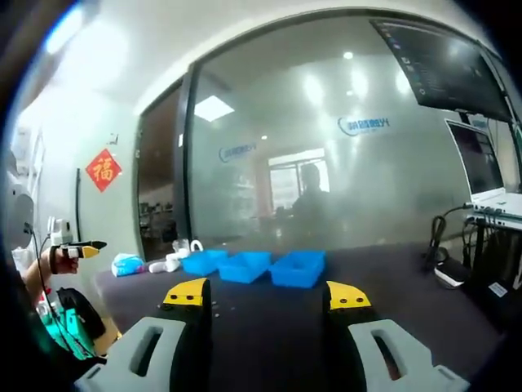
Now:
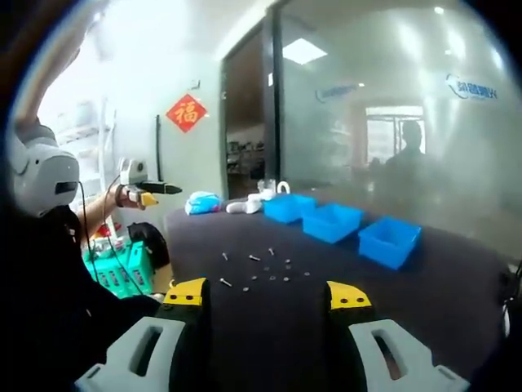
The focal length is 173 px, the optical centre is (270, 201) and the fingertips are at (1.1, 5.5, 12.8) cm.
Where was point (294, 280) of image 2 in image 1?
[224, 314]
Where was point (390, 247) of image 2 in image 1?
[299, 272]
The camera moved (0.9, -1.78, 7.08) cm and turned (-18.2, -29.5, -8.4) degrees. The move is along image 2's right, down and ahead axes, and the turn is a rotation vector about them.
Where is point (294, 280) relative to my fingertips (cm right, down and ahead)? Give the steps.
Same point in image 1: (224, 314)
Lens distortion: too large to triangulate
Estimated depth ~ 28.3 cm
Right of the camera ~ 4.3 cm
Down from the camera ~ 13.9 cm
From the fingertips = (right, down, depth) - fingertips = (4.3, 13.9, 28.3) - (1.1, 5.5, 12.8) = (3.2, 8.4, 15.5) cm
If I closed now, would that point be between the fingertips? no
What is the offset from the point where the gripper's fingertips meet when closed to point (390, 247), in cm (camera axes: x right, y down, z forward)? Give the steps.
Same point in image 1: (299, 272)
Lens distortion: too large to triangulate
Estimated depth ~ 27.4 cm
Right of the camera ~ 23.6 cm
Down from the camera ~ 8.9 cm
From the fingertips = (right, down, depth) - fingertips = (23.6, 8.9, 27.4) - (1.1, 5.5, 12.8) = (22.5, 3.4, 14.6) cm
If I closed now, would that point be between the fingertips? no
